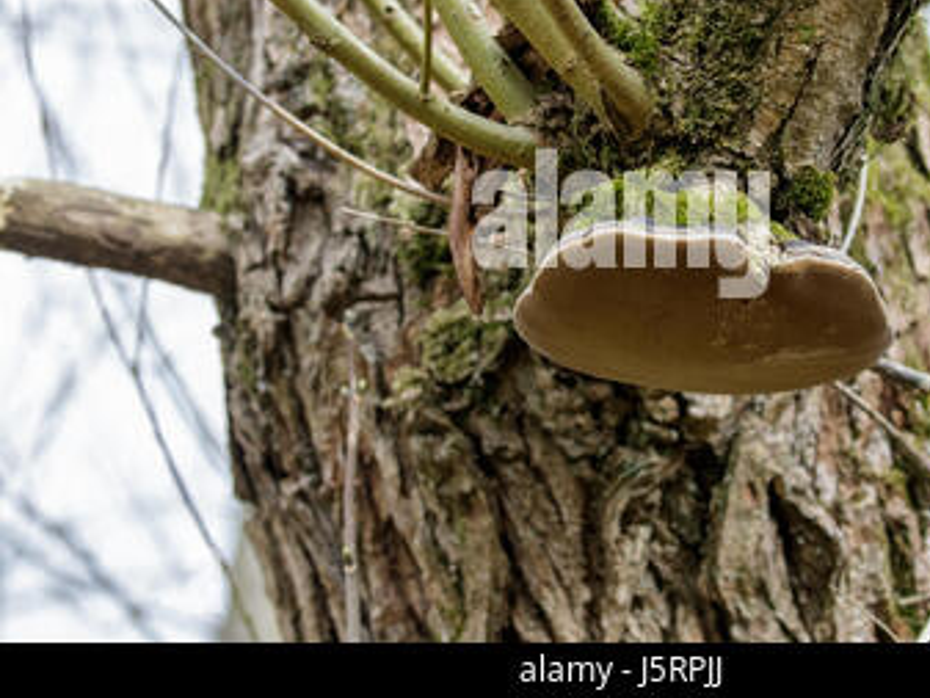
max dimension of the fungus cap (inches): 6.0
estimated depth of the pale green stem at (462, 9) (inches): 34.1
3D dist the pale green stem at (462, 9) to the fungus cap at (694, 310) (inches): 7.9
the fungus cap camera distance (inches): 29.9
